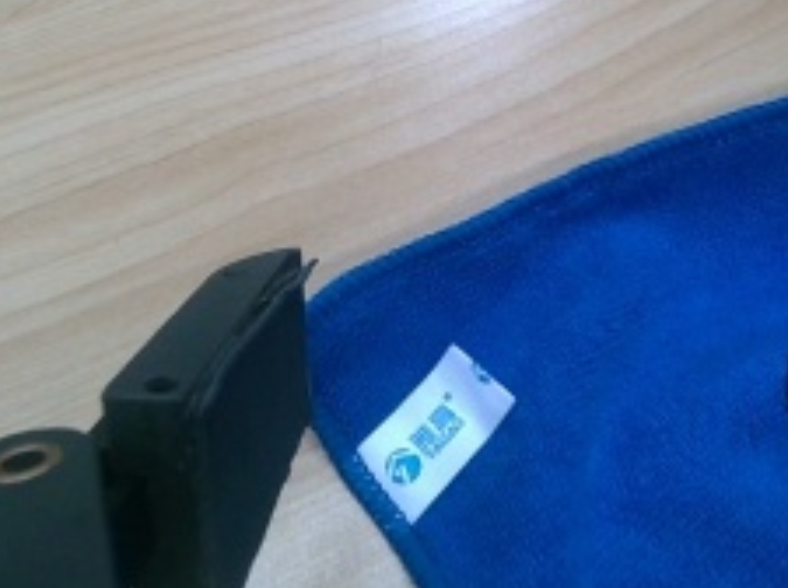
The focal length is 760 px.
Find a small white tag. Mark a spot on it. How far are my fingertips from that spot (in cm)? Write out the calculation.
Where the fingertips would meet: at (534, 306), depth ≈ 11.4 cm
Small white tag: at (422, 446), depth ≈ 17.3 cm
Ahead = object depth − fingertip depth = 17.3 − 11.4 = 5.9 cm
Right of the fingertips ≈ -2.1 cm
Down from the fingertips ≈ 3.6 cm
Total distance = √(ahead² + right² + down²) = √(5.9² + (-2.1)² + 3.6²) = 7.2 cm
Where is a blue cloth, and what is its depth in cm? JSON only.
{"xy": [646, 540], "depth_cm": 16.7}
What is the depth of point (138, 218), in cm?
19.8
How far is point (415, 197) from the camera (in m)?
0.211
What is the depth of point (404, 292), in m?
0.185
